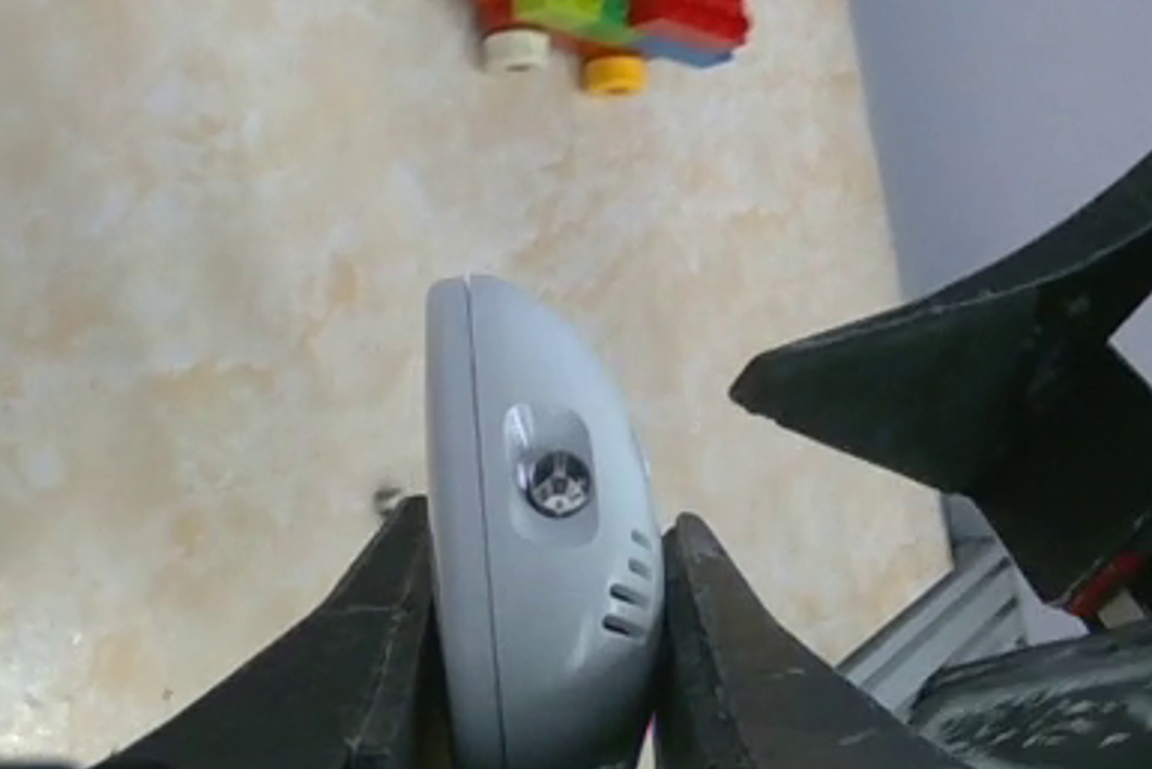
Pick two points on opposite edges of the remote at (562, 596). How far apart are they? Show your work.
Actual size ≈ 1.9 cm
Endpoints: (439, 606), (662, 589)
Size in the image = sqrt((662 - 439)^2 + (606 - 589)^2) = 224 px
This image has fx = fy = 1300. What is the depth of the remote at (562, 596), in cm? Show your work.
Distance from the camera = focal length * actual size / size in the image = 1300 * 1.9 / 224 = 11.0 cm
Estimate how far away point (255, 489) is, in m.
0.46
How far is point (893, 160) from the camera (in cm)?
86.1
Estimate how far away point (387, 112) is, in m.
0.51
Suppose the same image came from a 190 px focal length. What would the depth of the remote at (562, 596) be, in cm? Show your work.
Distance from the camera = focal length * actual size / size in the image = 190 * 1.9 / 224 = 1.6 cm
